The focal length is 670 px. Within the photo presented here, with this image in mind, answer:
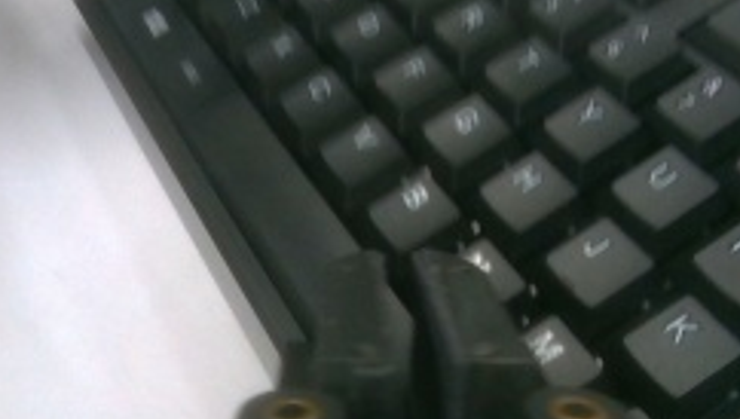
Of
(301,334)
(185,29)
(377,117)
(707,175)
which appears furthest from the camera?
(185,29)

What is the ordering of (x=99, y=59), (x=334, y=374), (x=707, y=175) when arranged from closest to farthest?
(x=334, y=374), (x=707, y=175), (x=99, y=59)

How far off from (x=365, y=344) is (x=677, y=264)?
2.64 inches

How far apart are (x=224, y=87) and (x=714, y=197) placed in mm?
105

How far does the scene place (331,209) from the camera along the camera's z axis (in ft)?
0.456

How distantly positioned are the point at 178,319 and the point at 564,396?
99 mm

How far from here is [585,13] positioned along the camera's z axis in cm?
14.8

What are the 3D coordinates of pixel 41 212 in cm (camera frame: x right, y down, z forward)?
(-8.6, 0.1, 16.9)

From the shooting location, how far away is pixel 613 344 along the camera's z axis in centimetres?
10.9

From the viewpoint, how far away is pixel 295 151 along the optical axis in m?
0.148

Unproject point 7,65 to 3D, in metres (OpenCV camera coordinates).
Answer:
(-0.113, -0.045, 0.204)

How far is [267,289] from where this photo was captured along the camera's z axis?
5.11 inches

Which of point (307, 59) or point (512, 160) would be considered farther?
point (307, 59)

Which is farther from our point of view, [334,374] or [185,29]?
[185,29]

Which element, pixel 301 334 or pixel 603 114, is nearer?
pixel 301 334

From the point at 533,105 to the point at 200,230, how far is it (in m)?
0.081

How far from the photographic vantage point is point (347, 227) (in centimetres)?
13.6

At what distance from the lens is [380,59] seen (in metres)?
0.154

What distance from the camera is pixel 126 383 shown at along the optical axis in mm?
138

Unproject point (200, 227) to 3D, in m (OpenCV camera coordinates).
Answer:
(-0.041, 0.004, 0.158)

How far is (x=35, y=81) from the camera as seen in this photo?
198 millimetres

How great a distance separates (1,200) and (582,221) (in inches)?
5.76
